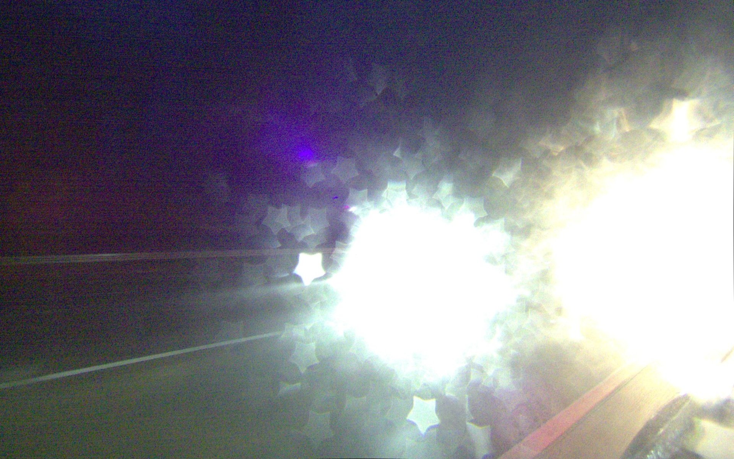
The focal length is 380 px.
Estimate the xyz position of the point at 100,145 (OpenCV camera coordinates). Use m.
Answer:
(-16.16, -4.73, 23.43)

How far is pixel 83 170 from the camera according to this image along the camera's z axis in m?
22.5

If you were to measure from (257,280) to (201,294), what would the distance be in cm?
307

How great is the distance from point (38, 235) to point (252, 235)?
12.1 meters

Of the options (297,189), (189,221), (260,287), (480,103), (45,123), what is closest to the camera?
(480,103)

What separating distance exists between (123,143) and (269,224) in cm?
1692

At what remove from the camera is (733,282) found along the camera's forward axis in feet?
35.6

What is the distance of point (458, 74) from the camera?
1.06m

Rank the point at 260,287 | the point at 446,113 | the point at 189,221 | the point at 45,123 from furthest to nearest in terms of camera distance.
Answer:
1. the point at 45,123
2. the point at 189,221
3. the point at 260,287
4. the point at 446,113

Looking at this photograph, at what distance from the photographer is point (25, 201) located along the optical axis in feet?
68.3

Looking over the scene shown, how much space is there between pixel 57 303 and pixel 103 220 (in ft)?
62.1

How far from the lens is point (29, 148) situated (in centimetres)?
3238

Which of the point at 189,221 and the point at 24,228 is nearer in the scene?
the point at 24,228

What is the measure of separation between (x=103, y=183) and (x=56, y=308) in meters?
20.0

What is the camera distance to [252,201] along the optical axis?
103ft

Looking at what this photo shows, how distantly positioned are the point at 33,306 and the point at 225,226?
880 inches

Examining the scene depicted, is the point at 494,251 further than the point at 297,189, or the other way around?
the point at 297,189

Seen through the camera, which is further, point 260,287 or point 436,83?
point 260,287

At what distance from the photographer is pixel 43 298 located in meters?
8.48

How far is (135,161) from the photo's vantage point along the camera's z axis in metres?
36.8

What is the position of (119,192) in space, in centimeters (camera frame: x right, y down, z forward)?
(-2296, -302, 3597)

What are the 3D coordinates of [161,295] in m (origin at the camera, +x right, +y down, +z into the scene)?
(-4.56, 1.54, 8.62)

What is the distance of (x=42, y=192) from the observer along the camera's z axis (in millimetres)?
21423
